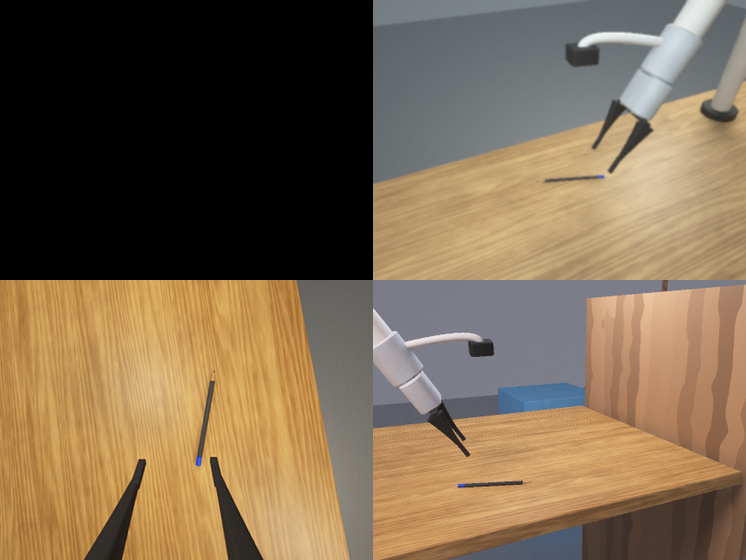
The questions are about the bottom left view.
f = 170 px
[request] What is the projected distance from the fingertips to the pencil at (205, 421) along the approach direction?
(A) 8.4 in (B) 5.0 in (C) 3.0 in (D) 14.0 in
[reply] C
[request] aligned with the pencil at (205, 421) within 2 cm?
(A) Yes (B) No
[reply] B
